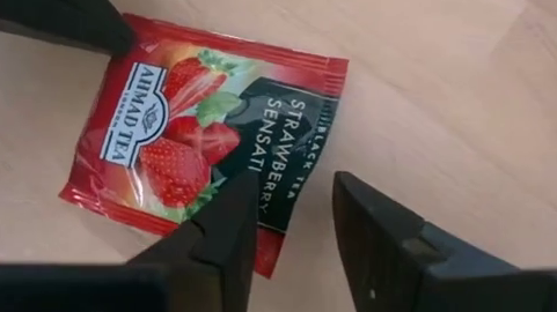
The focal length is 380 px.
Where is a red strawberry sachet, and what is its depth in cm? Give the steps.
Pixel: (215, 103)
Endpoints: (100, 91), (310, 170)
Size in pixels = sqrt((310 - 100)**2 + (170 - 91)**2) = 224 px
Real size ~ 7.1 cm
Distance = focal length * real size / size in pixels = 380 * 7.1 / 224 = 12.0 cm
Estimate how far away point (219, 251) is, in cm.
6.2
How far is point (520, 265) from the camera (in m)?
0.106
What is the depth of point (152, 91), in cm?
11.7
